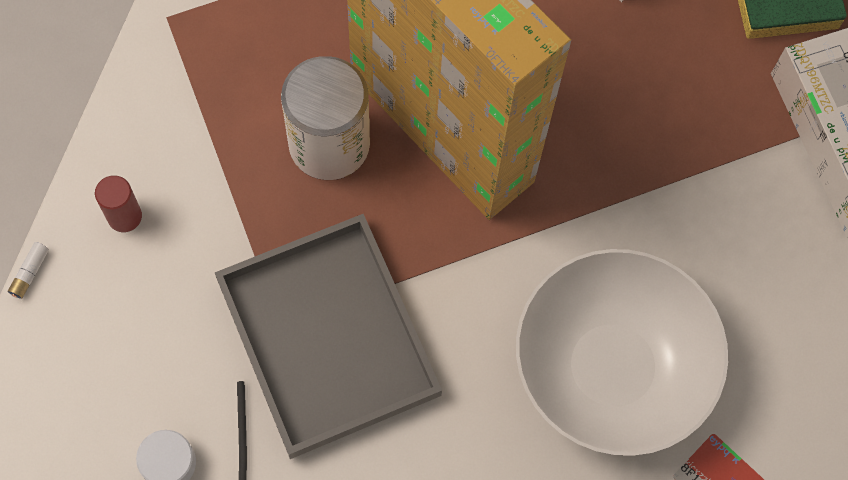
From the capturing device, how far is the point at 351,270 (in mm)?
1312

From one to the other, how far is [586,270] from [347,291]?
0.210 metres

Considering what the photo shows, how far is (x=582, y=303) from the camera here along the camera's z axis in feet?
4.262

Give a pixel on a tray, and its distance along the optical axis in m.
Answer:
[327, 335], 1.292 m

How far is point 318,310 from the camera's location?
4.262 feet

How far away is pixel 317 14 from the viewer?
55.01 inches

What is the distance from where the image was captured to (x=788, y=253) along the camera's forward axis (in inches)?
52.50

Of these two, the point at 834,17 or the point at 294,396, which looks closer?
the point at 294,396

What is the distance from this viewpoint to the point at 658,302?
1.295 m

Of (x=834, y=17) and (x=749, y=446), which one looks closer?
(x=749, y=446)

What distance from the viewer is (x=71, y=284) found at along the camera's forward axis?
4.290 ft

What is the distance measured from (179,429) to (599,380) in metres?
0.364

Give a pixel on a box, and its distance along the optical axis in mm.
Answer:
(465,85), 1146 mm

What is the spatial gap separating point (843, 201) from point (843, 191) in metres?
0.011

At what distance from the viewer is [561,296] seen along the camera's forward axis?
4.222 ft

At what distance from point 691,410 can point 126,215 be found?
0.514m

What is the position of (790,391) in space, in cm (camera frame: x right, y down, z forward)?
(32.0, 13.2, 129.2)

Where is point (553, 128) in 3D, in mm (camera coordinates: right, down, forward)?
(119, -103, 1365)
